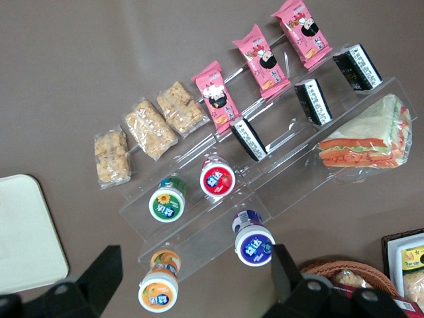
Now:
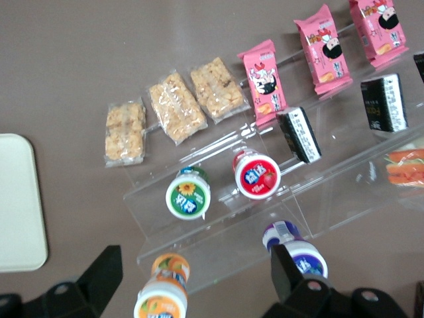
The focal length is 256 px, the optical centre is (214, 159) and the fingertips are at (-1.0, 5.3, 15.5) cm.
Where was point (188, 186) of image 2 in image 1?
[164, 197]
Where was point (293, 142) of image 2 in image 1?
[243, 146]
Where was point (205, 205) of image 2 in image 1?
[181, 208]
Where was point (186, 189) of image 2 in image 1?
[163, 199]
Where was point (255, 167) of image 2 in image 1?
[213, 174]
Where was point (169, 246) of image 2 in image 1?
[161, 244]
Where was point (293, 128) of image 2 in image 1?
[241, 136]
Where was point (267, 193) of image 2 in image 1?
[227, 192]
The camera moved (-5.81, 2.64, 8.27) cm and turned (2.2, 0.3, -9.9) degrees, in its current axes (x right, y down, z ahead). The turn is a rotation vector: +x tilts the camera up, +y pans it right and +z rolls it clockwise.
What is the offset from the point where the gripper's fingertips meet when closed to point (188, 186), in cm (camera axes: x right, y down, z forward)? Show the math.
In image 1: (164, 197)
Lens distortion: small
With the camera's turn undone = (164, 197) rotated by (-2.2, -0.3, 9.9) degrees = (156, 198)
Disparity in x = 156 - 188 = -32 px
Pixels from centre = 156 - 214 = -58 px
Depth = (focal length × move right - pixels from centre × move ahead) / disparity = (256 × (-5.81) - (-58) × 8.27) / (-32) = (-1487.36 - (-479.66)) / (-32) = -1007.7 / (-32) = 31.5 cm
Right of the camera = (x - centre x) × depth / focal length = (188 - 214) × 31.5 / 256 = -3.2 cm
Down from the camera = (y - centre y) × depth / focal length = (186 - 159) × 31.5 / 256 = 3.3 cm
Offset = (right, down, depth) - fingertips = (-3.2, 3.3, 31.5) - (-1.0, 5.3, 15.5) = (-2.2, -2.0, 16.0) cm
Between the fingers? no
